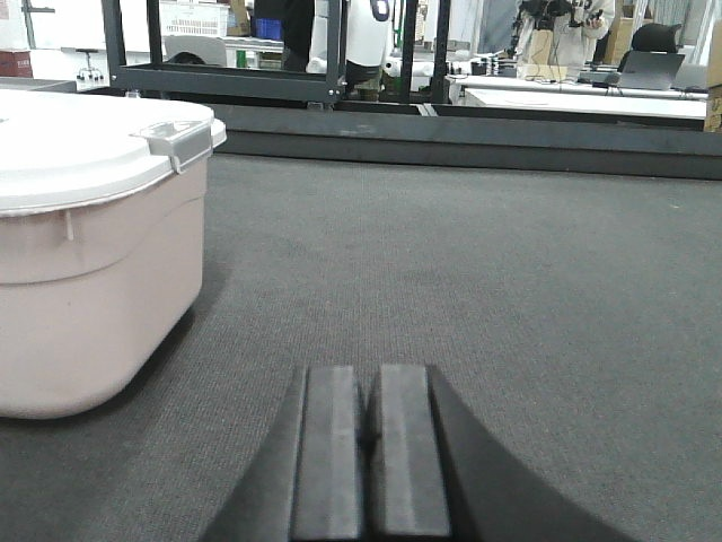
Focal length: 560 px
What depth would a depth sensor at the camera report for the spot at pixel [459, 132]? Report lengths in centimeters. Reply in plain English. Answer: Looking through the camera, the spot at pixel [459, 132] is about 95.8 cm away.
Depth reading at the spot at pixel [34, 463]? Report lengths in centimeters. Reply in plain English. Answer: Along the camera's viewing axis, the spot at pixel [34, 463] is 29.7 cm out.
What is the distance between the spot at pixel [195, 269] and the spot at pixel [459, 132], measured point to point? Report lengths in centimeters. Reply in plain English. Answer: The actual distance between the spot at pixel [195, 269] and the spot at pixel [459, 132] is close to 64.2 cm.
Which is closer: the spot at pixel [290, 243], the spot at pixel [195, 269]? Reply in plain English. Answer: Of the spot at pixel [290, 243] and the spot at pixel [195, 269], the shallower in depth is the spot at pixel [195, 269].
the depth at the spot at pixel [690, 376]? Report lengths in centimeters. Reply in plain English. Answer: The estimated depth of the spot at pixel [690, 376] from the camera is 40.3 cm.
Depth of the spot at pixel [87, 103] from the viewer? Report lengths in centimeters. Reply in plain English. Answer: The camera is separated from the spot at pixel [87, 103] by 42.0 cm.
depth from camera for the spot at pixel [445, 318]
Report lengths in centimeters. Reply in plain English. Answer: From the look of it, the spot at pixel [445, 318] is 47.0 cm from the camera.
How far off is the spot at pixel [87, 103] from the spot at pixel [445, 318]? Report lengths in centimeters. Reply in plain English. Answer: Straight-line distance, the spot at pixel [445, 318] to the spot at pixel [87, 103]: 32.6 cm.
